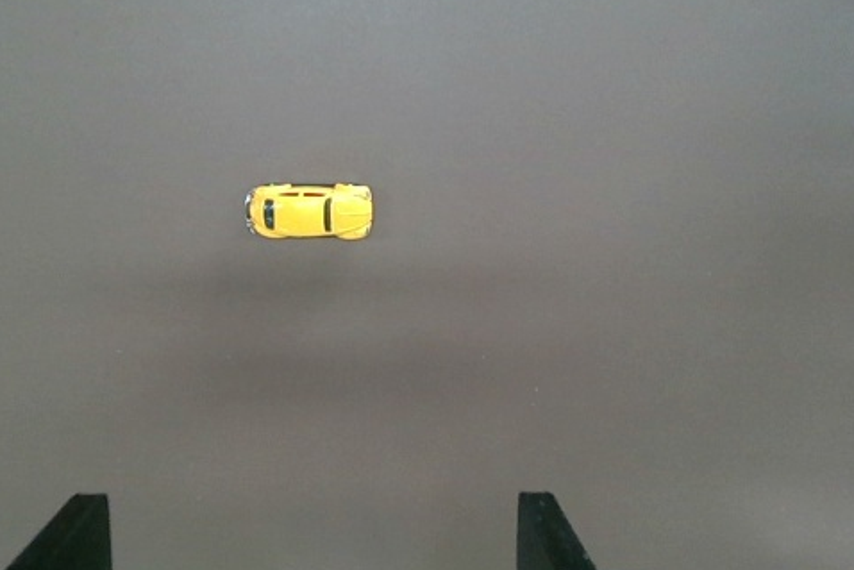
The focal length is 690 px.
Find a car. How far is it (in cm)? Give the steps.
Pixel: (309, 209)
Edge pixels: (247, 209), (372, 212)
Apparent size = √((372 − 247)² + (212 − 209)²) = 125 px
Actual size ≈ 10.8 cm
Depth = focal length × actual size / apparent size = 690 × 10.8 / 125 = 59.6 cm
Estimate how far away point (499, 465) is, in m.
0.67
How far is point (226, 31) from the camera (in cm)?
58.6
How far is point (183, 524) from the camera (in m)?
0.69
